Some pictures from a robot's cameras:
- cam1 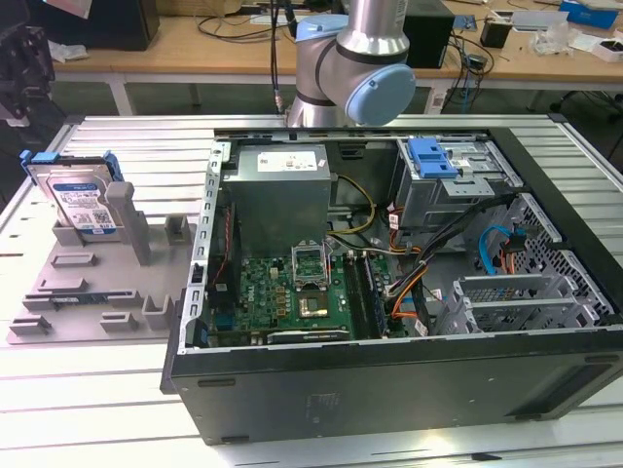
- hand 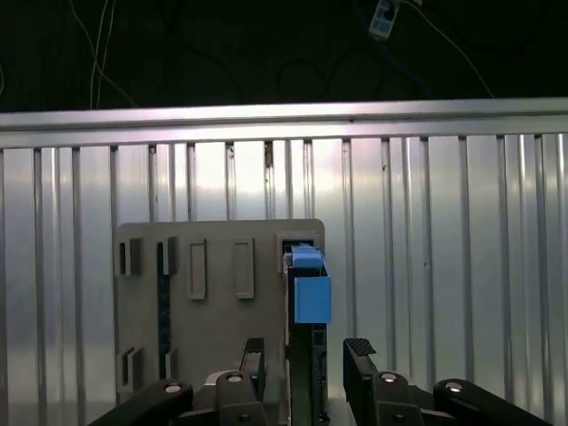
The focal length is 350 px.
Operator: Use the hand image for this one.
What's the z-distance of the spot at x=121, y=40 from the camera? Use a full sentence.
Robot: The spot at x=121, y=40 has a depth from the camera of 119 centimetres.
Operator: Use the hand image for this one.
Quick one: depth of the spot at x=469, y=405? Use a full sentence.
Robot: From the lens, the spot at x=469, y=405 is about 10 centimetres away.
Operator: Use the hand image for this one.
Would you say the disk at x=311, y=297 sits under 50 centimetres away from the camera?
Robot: yep
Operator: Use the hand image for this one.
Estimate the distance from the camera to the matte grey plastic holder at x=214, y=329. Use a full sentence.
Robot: The matte grey plastic holder at x=214, y=329 lies at roughly 35 centimetres from the camera.
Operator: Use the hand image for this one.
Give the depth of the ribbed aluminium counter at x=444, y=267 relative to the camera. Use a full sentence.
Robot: From the lens, the ribbed aluminium counter at x=444, y=267 is about 36 centimetres away.
